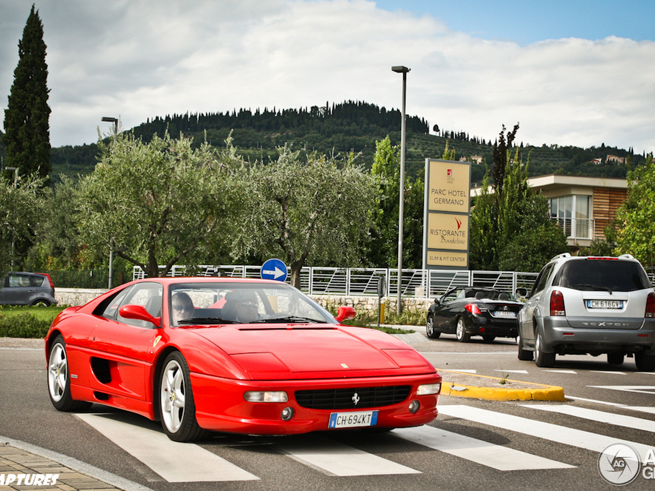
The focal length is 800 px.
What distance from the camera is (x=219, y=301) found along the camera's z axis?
687 centimetres

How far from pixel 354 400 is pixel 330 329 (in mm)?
1027

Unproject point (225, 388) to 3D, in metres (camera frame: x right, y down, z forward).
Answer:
(-0.71, 1.00, 5.60)

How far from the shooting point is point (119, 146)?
93.5 feet

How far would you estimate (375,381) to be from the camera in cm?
580

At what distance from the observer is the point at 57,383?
314 inches

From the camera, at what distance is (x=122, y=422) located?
7.18m

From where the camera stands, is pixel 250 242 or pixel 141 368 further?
pixel 250 242

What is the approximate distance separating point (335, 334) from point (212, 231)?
22.7 metres

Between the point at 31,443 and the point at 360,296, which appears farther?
the point at 360,296

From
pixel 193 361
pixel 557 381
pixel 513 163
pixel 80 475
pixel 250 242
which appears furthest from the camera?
pixel 513 163

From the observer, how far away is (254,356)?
225 inches

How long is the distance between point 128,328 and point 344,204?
27505 mm

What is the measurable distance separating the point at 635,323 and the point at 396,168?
124 ft

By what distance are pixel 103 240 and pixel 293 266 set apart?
9133mm

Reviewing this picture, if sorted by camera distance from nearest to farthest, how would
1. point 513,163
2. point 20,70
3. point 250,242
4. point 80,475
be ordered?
point 80,475 → point 250,242 → point 513,163 → point 20,70

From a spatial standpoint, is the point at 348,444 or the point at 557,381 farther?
the point at 557,381

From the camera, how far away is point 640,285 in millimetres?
12882

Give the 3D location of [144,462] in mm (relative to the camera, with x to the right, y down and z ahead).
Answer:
(-1229, 1460, 5406)

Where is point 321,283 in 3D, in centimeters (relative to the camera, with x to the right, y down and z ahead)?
(-28, 173, 3638)

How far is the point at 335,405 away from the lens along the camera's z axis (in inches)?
223

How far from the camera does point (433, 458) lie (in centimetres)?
568

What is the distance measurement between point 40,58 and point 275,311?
172 feet
